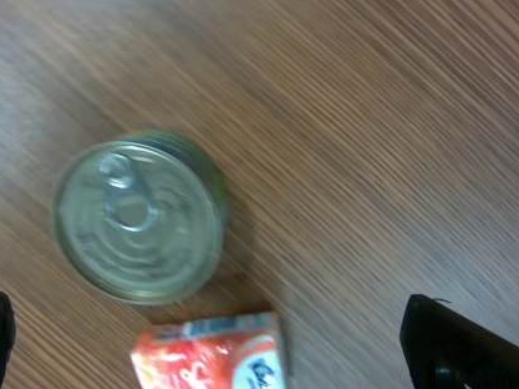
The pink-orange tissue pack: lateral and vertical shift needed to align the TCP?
0.4 cm right, then 8.7 cm down.

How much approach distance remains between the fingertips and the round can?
Roughly 8.0 cm.

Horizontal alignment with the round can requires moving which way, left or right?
Left.

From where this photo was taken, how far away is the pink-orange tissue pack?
Roughly 18.8 cm.

